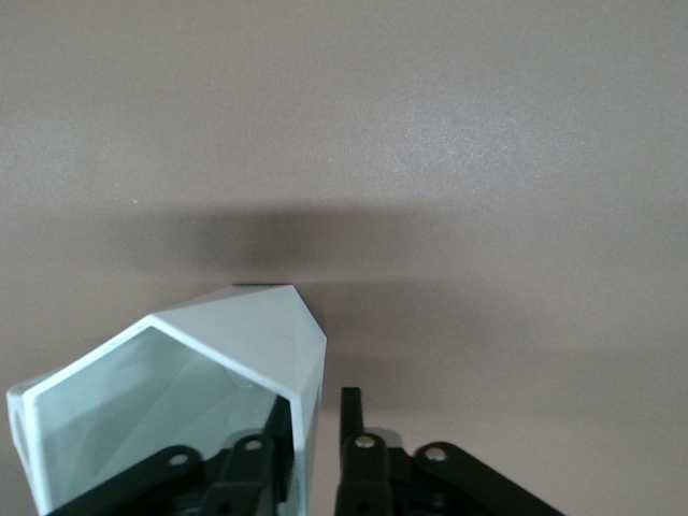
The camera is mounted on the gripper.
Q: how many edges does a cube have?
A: 12 edges
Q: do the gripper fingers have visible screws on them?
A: yes, they do
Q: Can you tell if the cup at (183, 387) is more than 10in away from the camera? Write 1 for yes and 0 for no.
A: 0
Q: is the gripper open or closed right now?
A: open
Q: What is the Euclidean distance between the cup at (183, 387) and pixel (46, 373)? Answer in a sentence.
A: The distance from the cup at (183, 387) to pixel (46, 373) is 4.2in.
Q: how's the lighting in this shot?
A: dim, with soft shadows
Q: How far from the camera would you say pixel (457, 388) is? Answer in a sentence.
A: The estimated depth of pixel (457, 388) from the camera is 8.1in.
